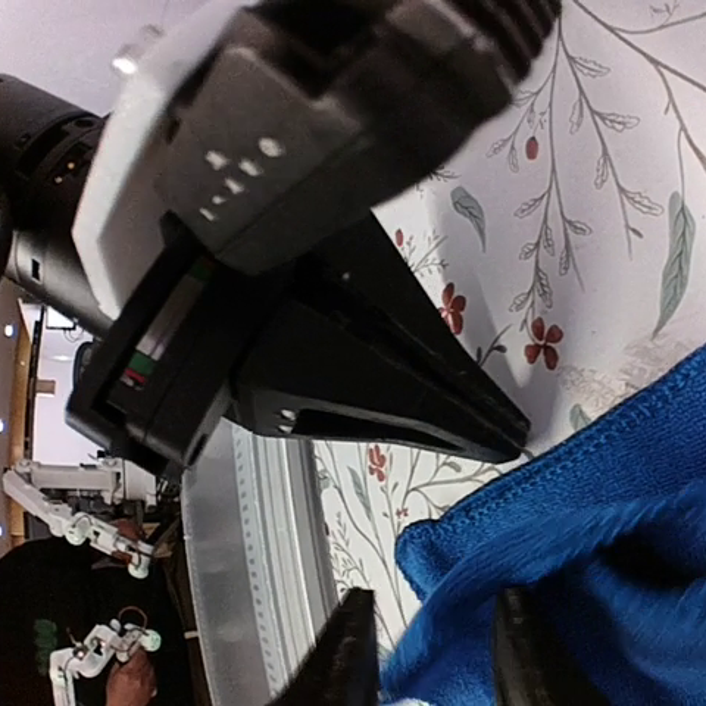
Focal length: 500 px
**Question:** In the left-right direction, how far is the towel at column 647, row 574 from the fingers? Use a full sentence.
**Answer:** To line the gripper up with the towel at column 647, row 574, it needs to move 49 mm right.

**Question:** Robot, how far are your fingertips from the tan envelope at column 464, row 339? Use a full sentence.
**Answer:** I don't see a tan envelope.

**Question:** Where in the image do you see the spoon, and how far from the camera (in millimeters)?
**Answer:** This photo doesn't show any spoon.

